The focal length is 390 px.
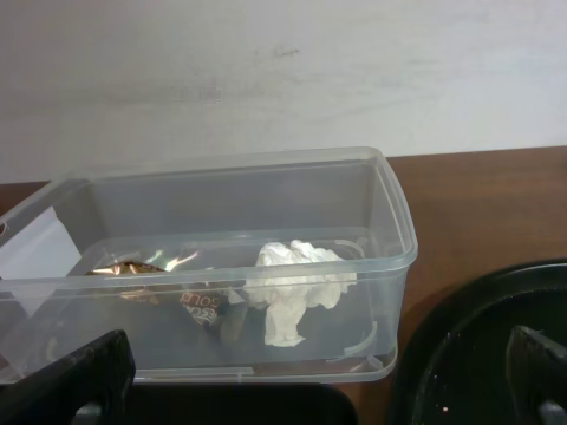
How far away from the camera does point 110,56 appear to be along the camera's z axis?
568mm

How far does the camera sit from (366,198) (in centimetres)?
39.5

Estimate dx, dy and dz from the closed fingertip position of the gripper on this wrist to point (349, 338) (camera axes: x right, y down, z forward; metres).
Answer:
(0.039, 0.057, 0.178)

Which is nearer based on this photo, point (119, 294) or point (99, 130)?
point (119, 294)

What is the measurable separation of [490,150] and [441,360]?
1.451 feet

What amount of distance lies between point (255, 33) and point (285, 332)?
0.424 metres

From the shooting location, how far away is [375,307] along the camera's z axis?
0.808ft

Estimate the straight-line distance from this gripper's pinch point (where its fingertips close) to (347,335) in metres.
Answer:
0.189

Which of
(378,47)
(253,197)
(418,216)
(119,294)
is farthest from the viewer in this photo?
(378,47)

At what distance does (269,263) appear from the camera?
1.066 feet

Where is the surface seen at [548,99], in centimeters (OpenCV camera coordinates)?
(40.5, -17.3, 54.5)

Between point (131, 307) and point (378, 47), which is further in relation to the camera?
point (378, 47)

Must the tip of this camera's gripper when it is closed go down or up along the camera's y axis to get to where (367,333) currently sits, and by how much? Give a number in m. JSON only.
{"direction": "down", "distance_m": 0.052}

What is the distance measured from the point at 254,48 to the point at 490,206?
1.260 feet

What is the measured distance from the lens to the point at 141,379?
29.9cm

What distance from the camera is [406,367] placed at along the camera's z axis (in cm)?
26.0

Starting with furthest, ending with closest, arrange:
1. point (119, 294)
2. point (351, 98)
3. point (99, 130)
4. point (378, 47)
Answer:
point (99, 130) > point (351, 98) > point (378, 47) > point (119, 294)

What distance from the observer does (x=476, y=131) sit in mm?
581

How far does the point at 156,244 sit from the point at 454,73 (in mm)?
470

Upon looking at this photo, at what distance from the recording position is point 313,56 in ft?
1.790

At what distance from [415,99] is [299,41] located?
0.191m

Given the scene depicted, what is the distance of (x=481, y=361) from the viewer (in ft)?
0.871

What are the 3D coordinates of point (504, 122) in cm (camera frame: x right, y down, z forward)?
(34.8, -14.2, 56.9)

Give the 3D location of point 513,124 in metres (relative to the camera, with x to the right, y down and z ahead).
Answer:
(0.362, -0.139, 0.569)

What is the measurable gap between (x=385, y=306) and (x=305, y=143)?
16.06 inches

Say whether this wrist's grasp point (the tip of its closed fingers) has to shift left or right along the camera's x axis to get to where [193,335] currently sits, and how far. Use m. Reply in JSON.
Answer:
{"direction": "left", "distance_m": 0.071}

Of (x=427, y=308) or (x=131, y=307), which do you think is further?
(x=427, y=308)
